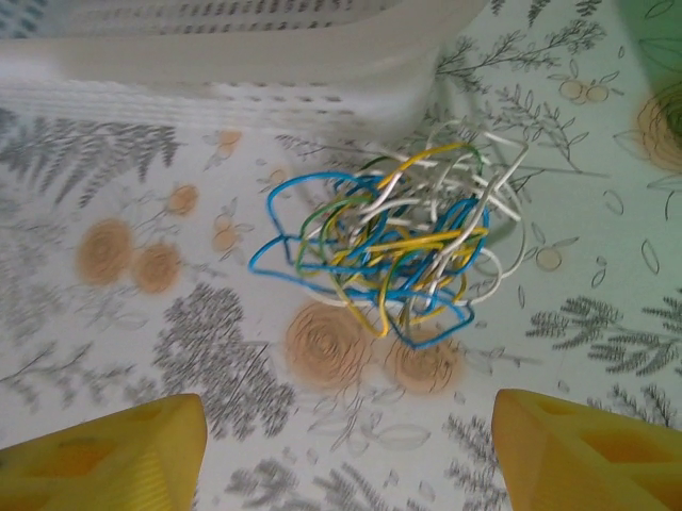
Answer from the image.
more remote of the counter near x=213, y=351 and the basket near x=266, y=64 = The counter.
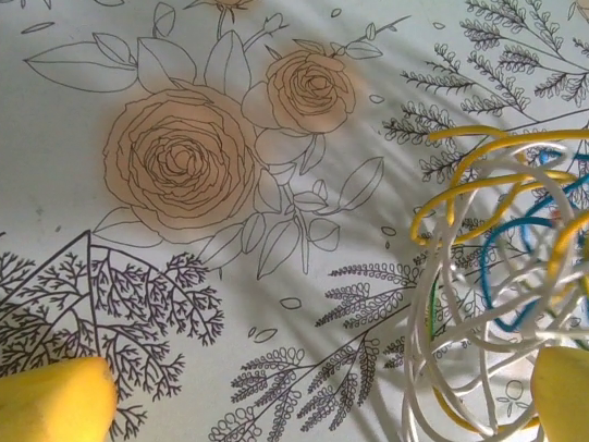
more remote of point x=158, y=187 and point x=503, y=81 = Point x=503, y=81.
